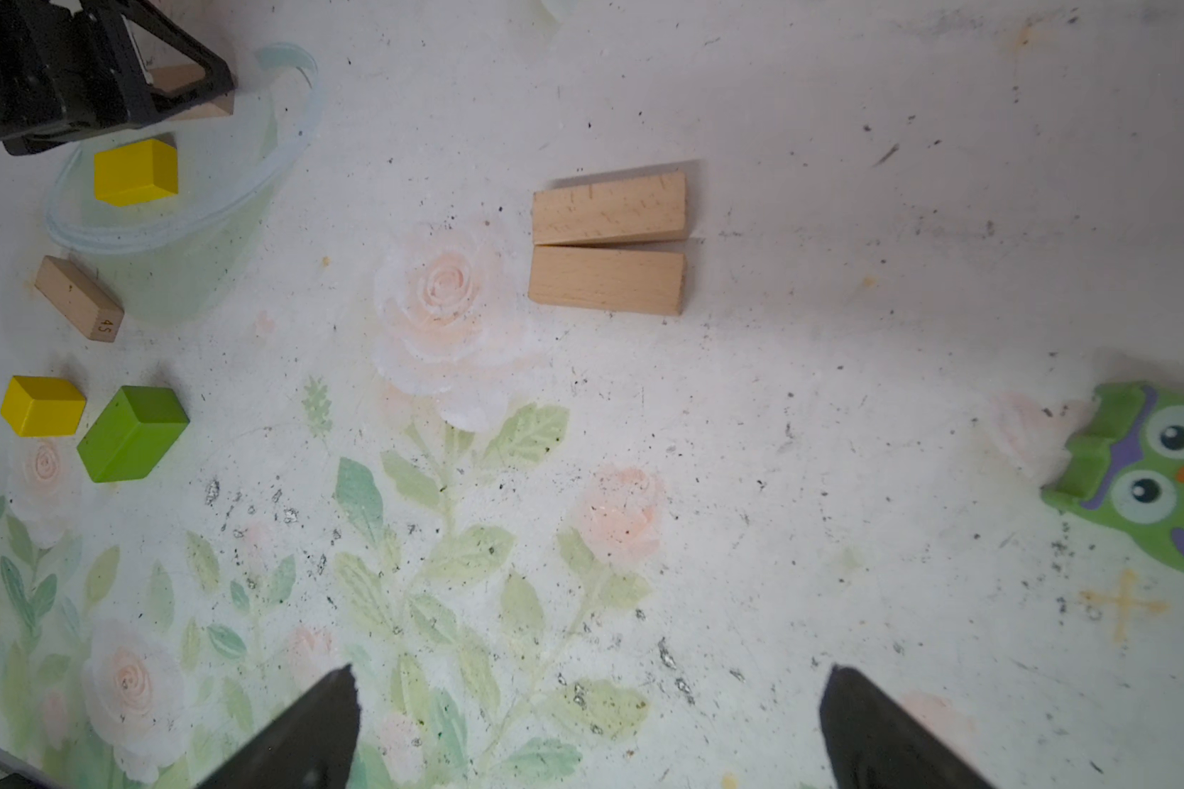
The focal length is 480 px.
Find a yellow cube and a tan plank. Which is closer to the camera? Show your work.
Yellow cube: pixel (43, 403), depth ≈ 33.9 cm
Tan plank: pixel (620, 211), depth ≈ 22.2 cm
Depths: 22.2 < 33.9
Closer to the camera: tan plank
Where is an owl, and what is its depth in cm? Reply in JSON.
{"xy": [1150, 459], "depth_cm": 16.6}
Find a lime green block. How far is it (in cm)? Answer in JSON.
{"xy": [138, 426], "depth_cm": 30.3}
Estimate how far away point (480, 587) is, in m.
0.263
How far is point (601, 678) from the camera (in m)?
0.244
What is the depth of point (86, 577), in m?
0.365
